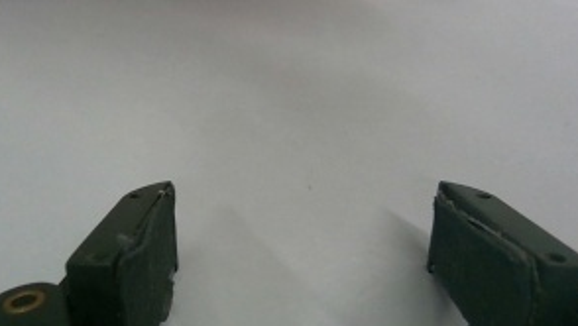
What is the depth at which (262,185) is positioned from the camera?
0.124 metres

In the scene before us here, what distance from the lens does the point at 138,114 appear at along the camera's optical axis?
5.33 inches

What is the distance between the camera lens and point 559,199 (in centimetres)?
12.7

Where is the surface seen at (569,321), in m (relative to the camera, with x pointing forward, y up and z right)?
(0.064, -0.024, 0.042)

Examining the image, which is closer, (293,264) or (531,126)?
(293,264)

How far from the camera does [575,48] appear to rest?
161 mm

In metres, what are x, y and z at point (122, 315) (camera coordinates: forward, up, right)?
(0.061, -0.023, -0.025)

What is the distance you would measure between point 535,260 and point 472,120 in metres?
0.084

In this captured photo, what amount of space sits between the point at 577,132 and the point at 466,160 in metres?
0.039

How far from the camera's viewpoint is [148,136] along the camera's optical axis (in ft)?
0.430

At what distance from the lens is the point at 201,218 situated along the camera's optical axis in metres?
0.110

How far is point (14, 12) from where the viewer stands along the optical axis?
6.17 inches

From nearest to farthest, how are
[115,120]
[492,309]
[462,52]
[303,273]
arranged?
[492,309] < [303,273] < [115,120] < [462,52]

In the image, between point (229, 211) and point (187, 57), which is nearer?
point (229, 211)

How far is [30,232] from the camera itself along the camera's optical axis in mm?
111

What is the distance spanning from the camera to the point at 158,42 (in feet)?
0.501

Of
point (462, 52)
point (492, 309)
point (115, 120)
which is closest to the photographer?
point (492, 309)

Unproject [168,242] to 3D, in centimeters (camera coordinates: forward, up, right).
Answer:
(8.6, -1.6, -2.5)

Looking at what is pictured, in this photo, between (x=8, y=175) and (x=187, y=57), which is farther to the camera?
(x=187, y=57)

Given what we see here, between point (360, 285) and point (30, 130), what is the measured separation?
10.9 cm

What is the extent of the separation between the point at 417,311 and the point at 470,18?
11.7 cm

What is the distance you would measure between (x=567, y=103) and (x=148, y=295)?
0.477 ft

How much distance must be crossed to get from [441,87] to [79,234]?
0.398 feet
